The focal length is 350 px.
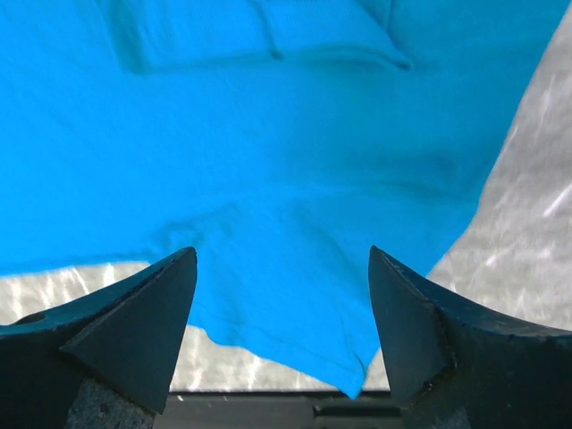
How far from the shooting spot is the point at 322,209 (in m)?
0.22

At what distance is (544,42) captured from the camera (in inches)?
6.80

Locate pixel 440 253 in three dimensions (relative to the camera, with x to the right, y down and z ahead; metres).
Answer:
(0.094, 0.026, 0.224)

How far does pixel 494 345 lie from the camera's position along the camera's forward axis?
0.05m

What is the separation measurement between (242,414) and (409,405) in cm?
25.6

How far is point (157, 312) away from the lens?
10.7cm

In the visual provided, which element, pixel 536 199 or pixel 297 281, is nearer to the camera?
pixel 536 199

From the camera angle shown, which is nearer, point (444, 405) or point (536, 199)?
point (444, 405)

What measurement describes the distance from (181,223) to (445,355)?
203mm

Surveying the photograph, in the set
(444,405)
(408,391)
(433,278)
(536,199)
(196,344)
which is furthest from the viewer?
(196,344)

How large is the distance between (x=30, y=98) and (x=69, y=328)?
0.722ft

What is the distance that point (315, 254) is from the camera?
0.775 ft

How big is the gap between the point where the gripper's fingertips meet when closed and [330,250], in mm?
90

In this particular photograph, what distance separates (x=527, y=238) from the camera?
0.21 m

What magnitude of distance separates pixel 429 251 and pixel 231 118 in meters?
0.15

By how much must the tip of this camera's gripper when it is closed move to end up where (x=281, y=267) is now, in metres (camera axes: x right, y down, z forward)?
(-0.002, 0.020, 0.095)

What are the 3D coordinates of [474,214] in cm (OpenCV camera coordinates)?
(11.0, 0.1, 21.2)

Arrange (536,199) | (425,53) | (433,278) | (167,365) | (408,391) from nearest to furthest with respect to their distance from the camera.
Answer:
1. (408,391)
2. (167,365)
3. (425,53)
4. (536,199)
5. (433,278)

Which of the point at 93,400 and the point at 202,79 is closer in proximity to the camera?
the point at 93,400

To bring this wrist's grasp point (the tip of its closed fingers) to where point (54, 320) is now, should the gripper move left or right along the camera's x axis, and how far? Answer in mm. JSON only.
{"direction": "left", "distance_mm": 45}

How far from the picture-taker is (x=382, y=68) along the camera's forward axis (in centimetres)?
18.8

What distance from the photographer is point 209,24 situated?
0.627 feet

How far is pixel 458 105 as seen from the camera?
18.9 cm

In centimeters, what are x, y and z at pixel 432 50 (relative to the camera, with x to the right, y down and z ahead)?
(7.2, -8.4, 18.1)

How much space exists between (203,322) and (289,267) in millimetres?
87

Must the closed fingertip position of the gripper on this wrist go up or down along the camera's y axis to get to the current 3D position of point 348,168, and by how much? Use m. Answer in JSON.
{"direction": "up", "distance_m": 0.045}

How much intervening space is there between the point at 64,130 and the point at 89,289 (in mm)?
126
